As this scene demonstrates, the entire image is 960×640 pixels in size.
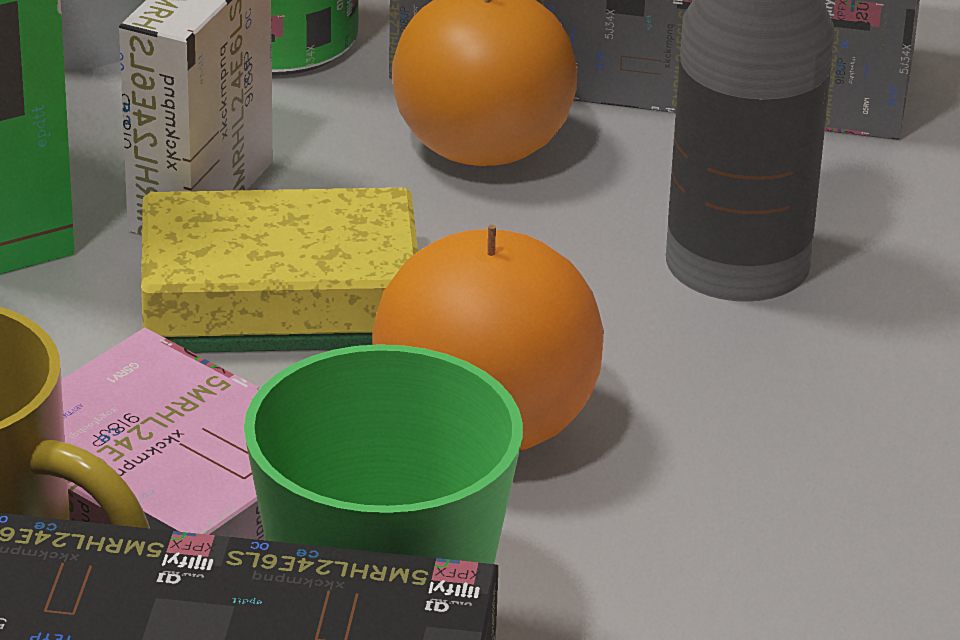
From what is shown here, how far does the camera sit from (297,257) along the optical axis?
107.9 cm

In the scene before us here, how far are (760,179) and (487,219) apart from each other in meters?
0.12

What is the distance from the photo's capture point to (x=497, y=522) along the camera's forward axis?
90.9 cm

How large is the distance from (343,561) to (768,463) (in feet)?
0.68

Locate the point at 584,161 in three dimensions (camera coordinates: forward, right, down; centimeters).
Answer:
(118.5, 3.9, -5.9)

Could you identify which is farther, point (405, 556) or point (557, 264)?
point (557, 264)

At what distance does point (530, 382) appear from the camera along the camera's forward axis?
99.8 centimetres

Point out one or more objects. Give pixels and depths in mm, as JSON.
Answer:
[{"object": "cup", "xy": [384, 453], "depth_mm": 954}]

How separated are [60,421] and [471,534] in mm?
124

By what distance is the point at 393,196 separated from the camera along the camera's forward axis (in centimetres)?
111.1

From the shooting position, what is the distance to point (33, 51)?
107.2 centimetres

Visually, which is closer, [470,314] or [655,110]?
[470,314]

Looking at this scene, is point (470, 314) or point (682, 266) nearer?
point (470, 314)

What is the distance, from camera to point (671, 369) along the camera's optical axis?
1.08 meters

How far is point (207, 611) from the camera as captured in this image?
0.86 m

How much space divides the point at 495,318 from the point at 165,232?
0.491ft

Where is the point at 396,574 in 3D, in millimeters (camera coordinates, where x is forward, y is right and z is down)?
(873, -23, 70)

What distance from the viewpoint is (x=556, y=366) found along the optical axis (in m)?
1.00
